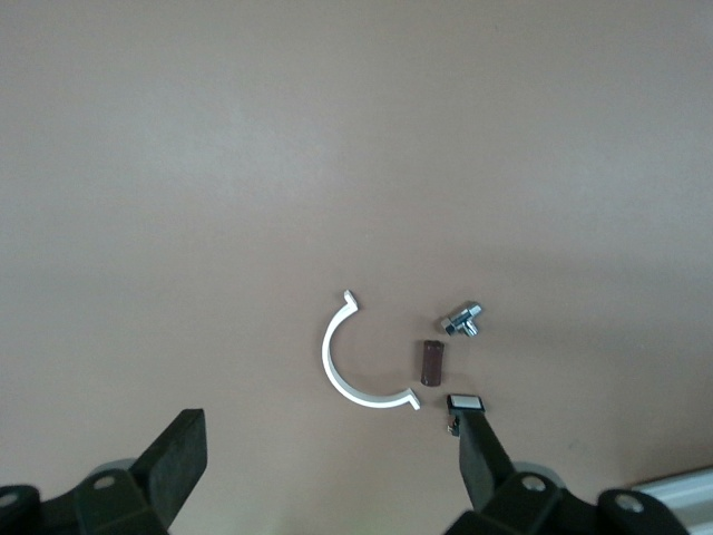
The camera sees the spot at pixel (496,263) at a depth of 23.9 inches.
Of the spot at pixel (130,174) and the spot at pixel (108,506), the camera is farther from the spot at pixel (130,174).
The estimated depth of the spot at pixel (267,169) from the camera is 23.7 inches.
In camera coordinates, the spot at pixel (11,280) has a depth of 25.6 inches.
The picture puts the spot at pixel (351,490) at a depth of 26.7 inches.
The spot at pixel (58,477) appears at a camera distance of 27.6 inches.
